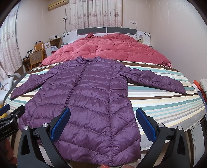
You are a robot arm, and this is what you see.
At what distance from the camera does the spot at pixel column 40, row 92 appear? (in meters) 0.294
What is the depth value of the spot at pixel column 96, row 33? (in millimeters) 2011
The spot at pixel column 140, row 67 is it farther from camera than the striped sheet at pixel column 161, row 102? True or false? True
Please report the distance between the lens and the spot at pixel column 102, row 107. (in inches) 9.3
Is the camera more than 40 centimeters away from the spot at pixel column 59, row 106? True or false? False
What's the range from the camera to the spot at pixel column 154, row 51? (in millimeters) 908
